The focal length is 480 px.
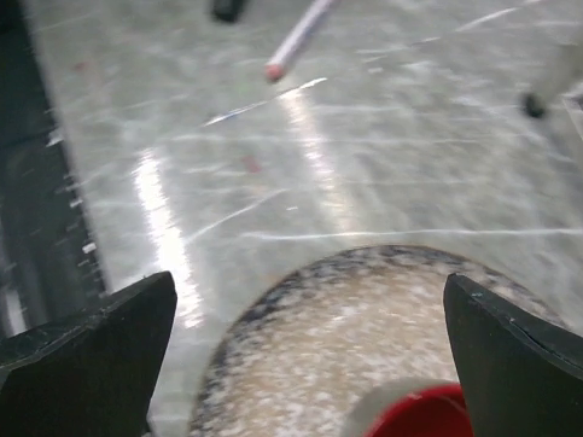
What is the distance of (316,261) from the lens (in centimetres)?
34.2

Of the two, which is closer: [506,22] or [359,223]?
[359,223]

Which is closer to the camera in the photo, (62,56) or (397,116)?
(397,116)

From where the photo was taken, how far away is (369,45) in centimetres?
38.8

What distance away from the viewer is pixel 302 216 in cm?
35.5

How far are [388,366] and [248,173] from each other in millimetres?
175

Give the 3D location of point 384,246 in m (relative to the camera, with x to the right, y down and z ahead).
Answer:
(0.067, 0.020, 0.337)

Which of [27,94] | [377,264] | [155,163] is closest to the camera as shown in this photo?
[377,264]

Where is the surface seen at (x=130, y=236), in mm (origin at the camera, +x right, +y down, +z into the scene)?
(-120, 13, 364)

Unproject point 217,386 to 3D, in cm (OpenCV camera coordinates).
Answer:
(-4.9, 11.3, 31.8)

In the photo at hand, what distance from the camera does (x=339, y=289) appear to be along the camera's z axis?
0.325 metres

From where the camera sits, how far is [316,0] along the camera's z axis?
15.92 inches

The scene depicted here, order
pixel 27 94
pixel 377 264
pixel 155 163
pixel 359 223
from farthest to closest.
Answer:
pixel 27 94 > pixel 155 163 > pixel 359 223 > pixel 377 264

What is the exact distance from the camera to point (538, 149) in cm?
35.1

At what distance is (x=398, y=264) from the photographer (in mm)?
326

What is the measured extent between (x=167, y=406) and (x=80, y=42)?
0.306 m

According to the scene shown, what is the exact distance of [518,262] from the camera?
33.0cm

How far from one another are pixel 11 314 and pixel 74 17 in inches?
9.98

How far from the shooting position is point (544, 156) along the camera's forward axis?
1.144 ft

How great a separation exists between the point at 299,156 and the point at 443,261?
0.133 m

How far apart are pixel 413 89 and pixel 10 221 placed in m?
0.327

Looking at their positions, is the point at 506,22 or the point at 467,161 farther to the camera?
the point at 506,22

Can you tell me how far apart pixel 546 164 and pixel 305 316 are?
0.701 feet
